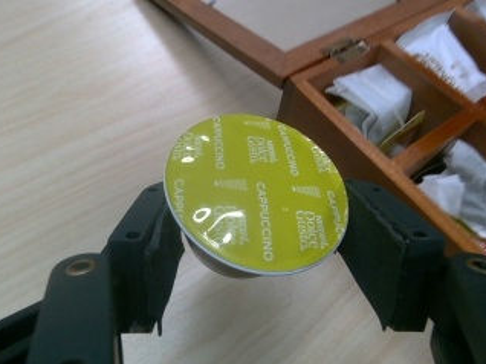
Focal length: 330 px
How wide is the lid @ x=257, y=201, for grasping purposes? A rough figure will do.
0.05 m, roughly.
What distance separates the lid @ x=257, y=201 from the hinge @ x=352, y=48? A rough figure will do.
0.14 m or so.
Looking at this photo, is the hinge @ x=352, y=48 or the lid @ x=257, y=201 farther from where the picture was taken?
The hinge, it's more distant.
